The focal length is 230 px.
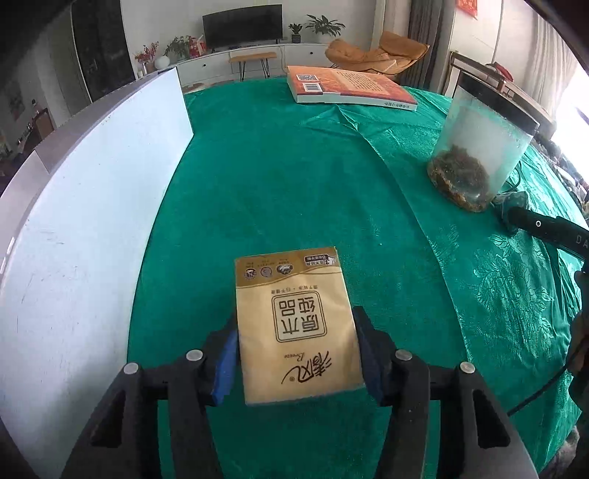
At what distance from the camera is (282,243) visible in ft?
0.487

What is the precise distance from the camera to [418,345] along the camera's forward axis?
0.363 ft

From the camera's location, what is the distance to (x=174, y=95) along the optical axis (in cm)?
16.8

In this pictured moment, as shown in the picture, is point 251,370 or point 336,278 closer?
point 251,370

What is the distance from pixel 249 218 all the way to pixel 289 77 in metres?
0.314

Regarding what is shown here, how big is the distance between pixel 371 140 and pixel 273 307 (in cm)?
21.2

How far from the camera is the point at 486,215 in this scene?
0.548 feet

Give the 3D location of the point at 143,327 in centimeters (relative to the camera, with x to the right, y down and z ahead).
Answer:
(-9.8, 4.7, 11.4)

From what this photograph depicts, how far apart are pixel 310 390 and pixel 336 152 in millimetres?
201

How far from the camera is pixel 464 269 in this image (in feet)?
0.447

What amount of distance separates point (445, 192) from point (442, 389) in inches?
7.08

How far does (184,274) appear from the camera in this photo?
0.135 metres

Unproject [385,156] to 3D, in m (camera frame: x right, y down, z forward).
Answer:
(0.090, -0.099, 0.204)

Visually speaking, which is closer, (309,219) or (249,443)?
(249,443)

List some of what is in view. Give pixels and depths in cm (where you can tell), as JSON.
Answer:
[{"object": "white board", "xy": [92, 235]}, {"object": "tan tissue pack", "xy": [296, 324], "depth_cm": 9.4}, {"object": "orange book", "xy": [349, 86], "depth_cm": 27.6}, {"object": "green tablecloth", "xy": [279, 184], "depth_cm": 17.9}]

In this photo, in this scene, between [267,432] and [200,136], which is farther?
[200,136]

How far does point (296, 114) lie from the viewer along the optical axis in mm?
254

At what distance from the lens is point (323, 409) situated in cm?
9.5
